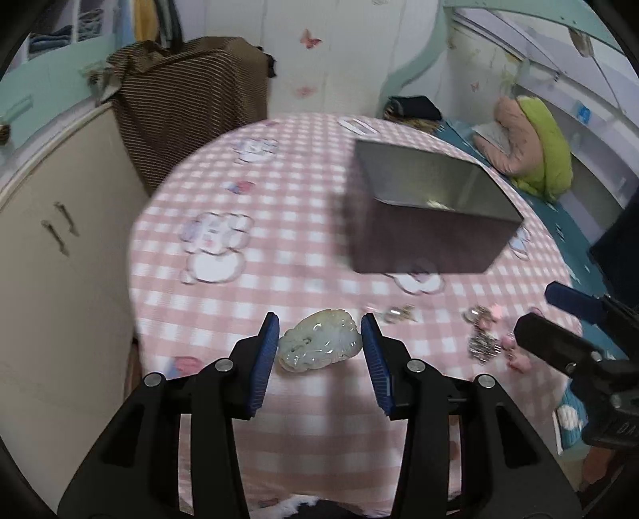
Q1. Camera distance of the pale green jade pendant near <320, 341>, in centimetres? Leave out the unit.
A1. 11.8

Q2. Which one's nearer, the pink checked tablecloth near <280, 208> or the grey metal tin near <423, 224>?
A2. grey metal tin

Q3. What distance is the brown dotted bag near <192, 92> from the camera at, in centimetres? Leave out the unit.
A3. 55.0

